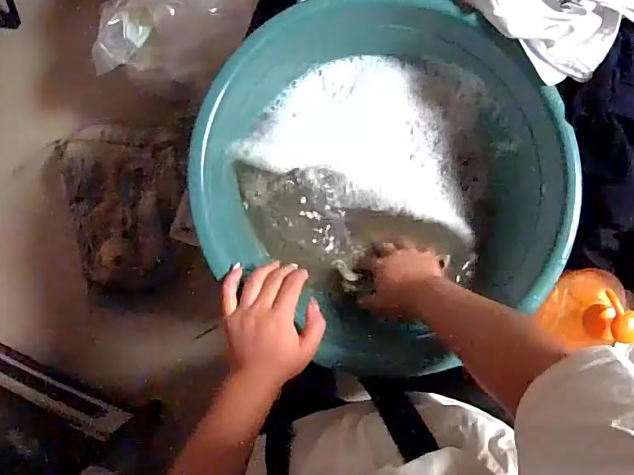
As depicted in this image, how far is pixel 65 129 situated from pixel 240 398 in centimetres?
107.5

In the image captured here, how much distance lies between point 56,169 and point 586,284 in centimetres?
117.9

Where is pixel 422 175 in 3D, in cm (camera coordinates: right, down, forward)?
(13.4, -8.1, 62.7)

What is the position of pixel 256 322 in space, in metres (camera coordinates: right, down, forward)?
(-0.056, 0.077, 0.453)

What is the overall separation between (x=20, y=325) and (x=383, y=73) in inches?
42.91

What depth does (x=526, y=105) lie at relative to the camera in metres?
0.536

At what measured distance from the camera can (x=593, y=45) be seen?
18.58 inches

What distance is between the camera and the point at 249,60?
0.502 metres

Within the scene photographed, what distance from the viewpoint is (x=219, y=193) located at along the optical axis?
516mm

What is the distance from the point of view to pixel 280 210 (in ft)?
1.895

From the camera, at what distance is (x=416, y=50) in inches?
22.63

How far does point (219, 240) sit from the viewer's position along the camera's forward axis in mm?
495

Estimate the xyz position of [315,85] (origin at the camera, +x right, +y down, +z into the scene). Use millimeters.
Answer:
(-4, -188, 599)

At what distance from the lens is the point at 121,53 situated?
87.1cm

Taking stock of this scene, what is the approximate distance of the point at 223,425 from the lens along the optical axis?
42.3cm
